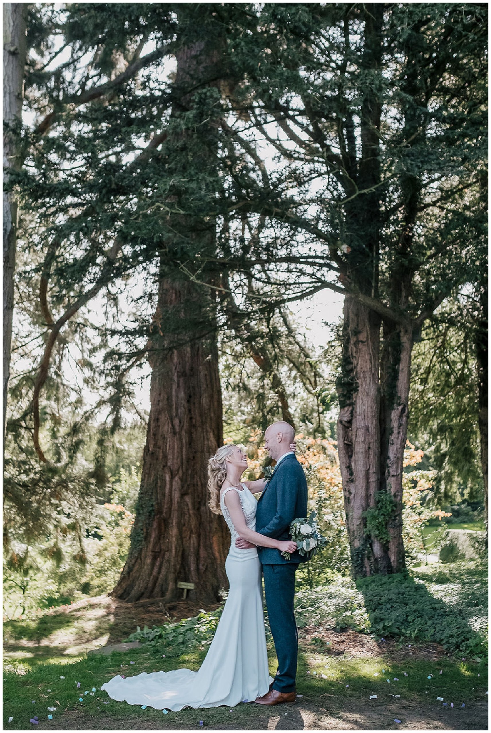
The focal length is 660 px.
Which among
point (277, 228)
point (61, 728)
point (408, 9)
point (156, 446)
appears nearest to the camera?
point (61, 728)

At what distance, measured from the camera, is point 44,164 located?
6805mm

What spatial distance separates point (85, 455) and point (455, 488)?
634cm

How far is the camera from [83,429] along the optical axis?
1063 cm

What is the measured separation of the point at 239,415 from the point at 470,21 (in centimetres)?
704

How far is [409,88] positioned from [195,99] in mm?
2351

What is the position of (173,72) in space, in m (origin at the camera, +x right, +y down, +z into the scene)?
(-1.24, -5.06, 11.45)

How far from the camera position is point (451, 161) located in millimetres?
5875

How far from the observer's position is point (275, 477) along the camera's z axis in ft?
14.7

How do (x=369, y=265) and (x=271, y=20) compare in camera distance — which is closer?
(x=271, y=20)

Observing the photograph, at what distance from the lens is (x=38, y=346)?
10898 mm

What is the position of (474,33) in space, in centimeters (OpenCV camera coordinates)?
(222, -324, 646)

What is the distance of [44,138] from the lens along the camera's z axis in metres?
6.66

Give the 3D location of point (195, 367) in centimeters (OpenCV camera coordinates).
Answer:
(-76, 2, 1002)

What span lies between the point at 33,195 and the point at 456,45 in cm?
442

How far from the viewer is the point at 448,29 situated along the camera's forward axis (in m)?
6.58

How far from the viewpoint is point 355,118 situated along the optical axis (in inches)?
290

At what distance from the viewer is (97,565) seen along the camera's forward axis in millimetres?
12711

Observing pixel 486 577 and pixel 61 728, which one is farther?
pixel 486 577

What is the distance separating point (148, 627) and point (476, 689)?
444cm

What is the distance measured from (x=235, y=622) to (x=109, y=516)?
687 centimetres

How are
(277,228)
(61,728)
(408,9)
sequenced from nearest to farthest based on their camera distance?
(61,728) < (408,9) < (277,228)
